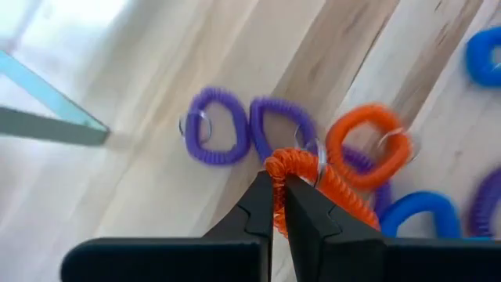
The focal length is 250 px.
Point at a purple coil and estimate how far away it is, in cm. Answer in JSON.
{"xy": [213, 95], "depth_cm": 18.1}
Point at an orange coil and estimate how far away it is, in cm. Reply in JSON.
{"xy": [291, 160], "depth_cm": 10.2}
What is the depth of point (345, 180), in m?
0.147
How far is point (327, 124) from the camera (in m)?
0.168
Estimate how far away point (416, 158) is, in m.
0.156
